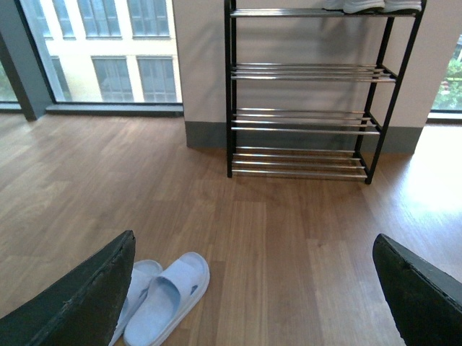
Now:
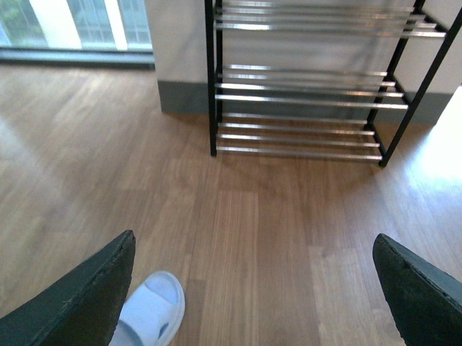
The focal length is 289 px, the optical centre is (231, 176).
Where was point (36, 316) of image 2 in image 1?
on the gripper
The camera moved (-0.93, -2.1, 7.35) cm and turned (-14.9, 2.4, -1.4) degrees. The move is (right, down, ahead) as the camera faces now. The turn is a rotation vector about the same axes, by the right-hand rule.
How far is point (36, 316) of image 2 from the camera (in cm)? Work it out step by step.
In image 1: it moves with the camera, so can't triangulate
Depth ~ 6.1 cm
